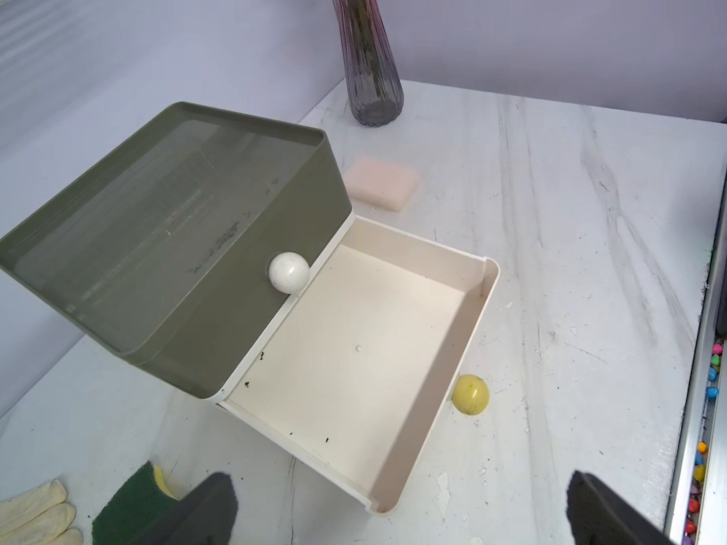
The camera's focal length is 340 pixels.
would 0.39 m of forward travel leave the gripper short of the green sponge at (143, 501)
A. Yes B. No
B
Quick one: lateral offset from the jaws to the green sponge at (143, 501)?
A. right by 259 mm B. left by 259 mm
B
